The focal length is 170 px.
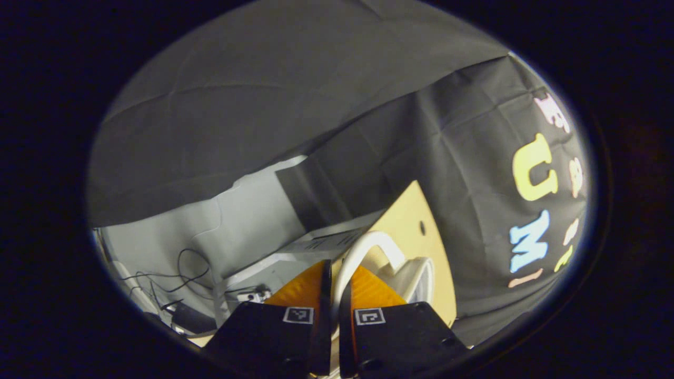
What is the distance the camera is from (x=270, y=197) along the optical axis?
1.301m

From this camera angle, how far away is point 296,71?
1.131 ft

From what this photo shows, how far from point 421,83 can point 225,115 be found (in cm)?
90.2

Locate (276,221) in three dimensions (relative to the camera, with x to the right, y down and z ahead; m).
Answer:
(-0.493, 0.276, 1.261)

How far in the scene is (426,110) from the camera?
718 mm

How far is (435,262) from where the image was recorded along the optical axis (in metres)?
0.527

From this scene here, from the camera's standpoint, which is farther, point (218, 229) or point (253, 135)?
point (218, 229)

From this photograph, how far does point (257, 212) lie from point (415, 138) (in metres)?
1.216

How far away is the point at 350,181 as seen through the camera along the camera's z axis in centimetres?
115.0

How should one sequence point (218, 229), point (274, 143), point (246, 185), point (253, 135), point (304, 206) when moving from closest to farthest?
point (253, 135), point (274, 143), point (218, 229), point (246, 185), point (304, 206)

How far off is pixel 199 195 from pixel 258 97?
0.713 meters

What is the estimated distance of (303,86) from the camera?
43.0cm

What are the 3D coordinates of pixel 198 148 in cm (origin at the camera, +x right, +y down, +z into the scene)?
(-48.4, -16.8, 41.4)

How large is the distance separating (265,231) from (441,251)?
1.163 m

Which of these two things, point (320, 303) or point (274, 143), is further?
point (274, 143)

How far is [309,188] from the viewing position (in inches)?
56.29

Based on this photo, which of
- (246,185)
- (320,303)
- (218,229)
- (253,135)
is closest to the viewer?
(320,303)

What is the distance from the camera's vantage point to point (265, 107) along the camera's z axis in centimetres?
44.5

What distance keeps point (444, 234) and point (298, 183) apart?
122.6 centimetres

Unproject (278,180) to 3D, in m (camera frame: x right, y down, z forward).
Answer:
(-0.521, -0.111, 1.415)

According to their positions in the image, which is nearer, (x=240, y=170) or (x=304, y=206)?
(x=240, y=170)

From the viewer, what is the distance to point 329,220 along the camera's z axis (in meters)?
1.354

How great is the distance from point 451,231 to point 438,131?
0.631 metres
